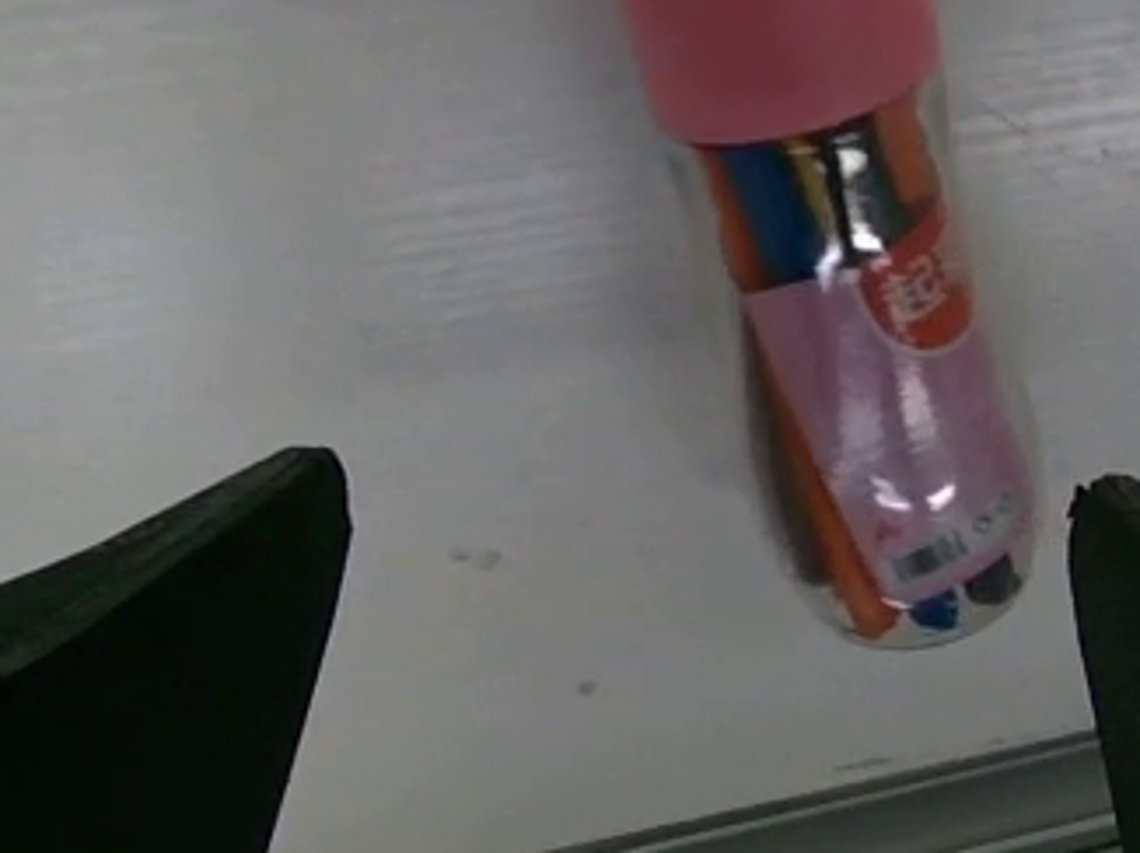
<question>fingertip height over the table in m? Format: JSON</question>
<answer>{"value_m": 0.084}</answer>
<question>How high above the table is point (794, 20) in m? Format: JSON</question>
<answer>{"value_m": 0.039}</answer>
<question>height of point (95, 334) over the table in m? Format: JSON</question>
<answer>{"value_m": 0.000}</answer>
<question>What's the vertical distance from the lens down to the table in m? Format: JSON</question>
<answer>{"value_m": 0.203}</answer>
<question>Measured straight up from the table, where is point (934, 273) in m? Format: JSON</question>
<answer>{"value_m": 0.038}</answer>
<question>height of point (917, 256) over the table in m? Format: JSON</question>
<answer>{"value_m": 0.038}</answer>
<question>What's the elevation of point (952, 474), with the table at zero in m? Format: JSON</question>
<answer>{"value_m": 0.043}</answer>
